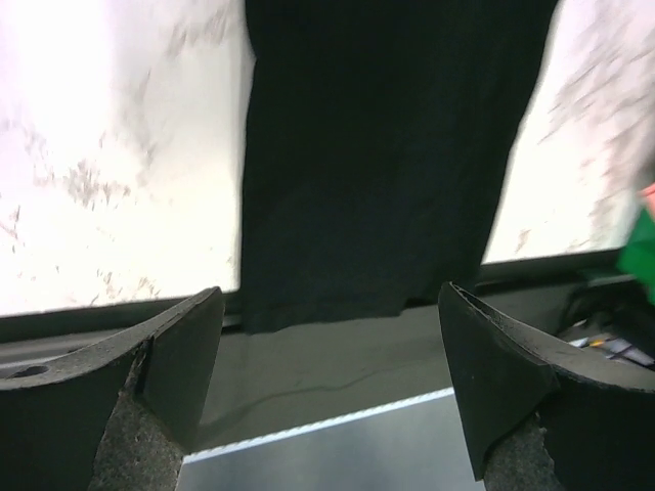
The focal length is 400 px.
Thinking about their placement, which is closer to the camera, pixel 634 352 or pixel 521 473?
pixel 521 473

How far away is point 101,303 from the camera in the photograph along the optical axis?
0.774ft

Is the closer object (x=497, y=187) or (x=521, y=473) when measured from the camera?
(x=521, y=473)

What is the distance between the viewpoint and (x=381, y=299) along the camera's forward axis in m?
0.323

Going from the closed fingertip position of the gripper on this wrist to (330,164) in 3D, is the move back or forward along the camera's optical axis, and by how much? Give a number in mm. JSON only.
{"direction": "forward", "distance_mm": 99}

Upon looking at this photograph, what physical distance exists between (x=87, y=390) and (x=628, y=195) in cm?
47.2

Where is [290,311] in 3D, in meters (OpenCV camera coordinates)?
(-0.032, 0.047, 0.293)

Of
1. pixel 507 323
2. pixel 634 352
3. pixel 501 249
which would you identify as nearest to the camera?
pixel 507 323

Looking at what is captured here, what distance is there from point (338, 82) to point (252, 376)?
21.8 centimetres

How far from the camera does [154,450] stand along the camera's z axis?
3.67 inches

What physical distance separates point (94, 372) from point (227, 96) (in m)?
0.170

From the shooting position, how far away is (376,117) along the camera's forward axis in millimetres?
244

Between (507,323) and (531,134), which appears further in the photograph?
(531,134)

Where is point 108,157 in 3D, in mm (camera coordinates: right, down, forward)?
(-113, -45, 201)

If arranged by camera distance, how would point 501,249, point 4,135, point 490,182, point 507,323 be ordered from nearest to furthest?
point 507,323 < point 4,135 < point 490,182 < point 501,249

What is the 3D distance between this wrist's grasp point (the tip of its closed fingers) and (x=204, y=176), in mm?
118

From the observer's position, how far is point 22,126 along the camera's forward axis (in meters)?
0.181

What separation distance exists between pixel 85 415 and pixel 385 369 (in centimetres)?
32.1

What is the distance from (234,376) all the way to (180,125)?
18.5 centimetres

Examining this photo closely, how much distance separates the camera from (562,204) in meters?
0.358

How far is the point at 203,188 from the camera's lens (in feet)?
0.745

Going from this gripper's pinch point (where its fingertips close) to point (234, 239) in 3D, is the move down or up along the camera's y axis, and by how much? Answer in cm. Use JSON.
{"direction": "up", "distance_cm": 2.3}

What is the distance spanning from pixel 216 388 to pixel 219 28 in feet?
0.781

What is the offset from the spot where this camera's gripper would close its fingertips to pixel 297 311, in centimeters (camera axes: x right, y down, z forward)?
(-2.5, 2.9, 14.7)

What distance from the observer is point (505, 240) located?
0.351m

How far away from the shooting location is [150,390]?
9.1cm

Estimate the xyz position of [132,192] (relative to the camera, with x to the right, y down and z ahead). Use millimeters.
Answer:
(-108, -29, 213)
